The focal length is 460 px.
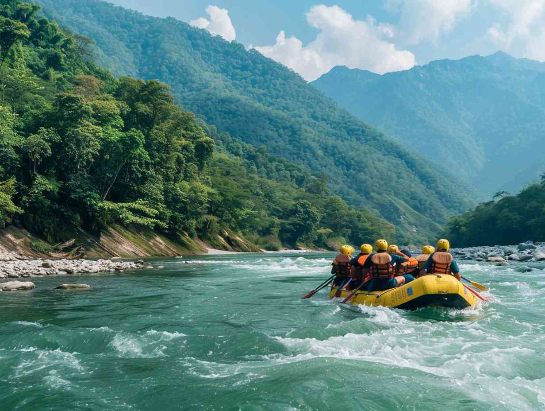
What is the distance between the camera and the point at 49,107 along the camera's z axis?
33.3 metres

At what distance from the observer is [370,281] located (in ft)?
41.0

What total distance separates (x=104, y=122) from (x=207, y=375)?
30.1m

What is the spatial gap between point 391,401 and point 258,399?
5.22 feet

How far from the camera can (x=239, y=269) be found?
25125mm

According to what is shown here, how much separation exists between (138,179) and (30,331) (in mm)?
28597

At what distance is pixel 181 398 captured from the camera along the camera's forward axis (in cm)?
568

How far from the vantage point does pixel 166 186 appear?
40031 mm

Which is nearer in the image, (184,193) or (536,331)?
(536,331)

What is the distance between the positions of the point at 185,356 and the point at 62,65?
6658cm

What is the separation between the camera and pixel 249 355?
7586 millimetres

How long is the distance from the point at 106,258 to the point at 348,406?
26.8 metres

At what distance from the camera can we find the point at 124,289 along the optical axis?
15625mm

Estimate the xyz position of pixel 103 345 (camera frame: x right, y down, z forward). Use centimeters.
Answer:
(-300, 247, 816)

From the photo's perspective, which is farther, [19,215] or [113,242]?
[113,242]

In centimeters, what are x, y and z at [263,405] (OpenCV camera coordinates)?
(-10, 233, 538)

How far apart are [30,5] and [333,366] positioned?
8100 centimetres

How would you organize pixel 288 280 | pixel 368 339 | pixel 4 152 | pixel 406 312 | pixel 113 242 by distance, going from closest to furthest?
pixel 368 339, pixel 406 312, pixel 288 280, pixel 4 152, pixel 113 242

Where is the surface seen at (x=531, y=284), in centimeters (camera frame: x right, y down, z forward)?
(955, 292, 1697)

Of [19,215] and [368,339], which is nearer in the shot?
[368,339]

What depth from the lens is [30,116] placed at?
101 ft

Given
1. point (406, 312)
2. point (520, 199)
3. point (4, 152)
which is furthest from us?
point (520, 199)

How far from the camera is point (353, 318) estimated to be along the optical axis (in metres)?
10.7
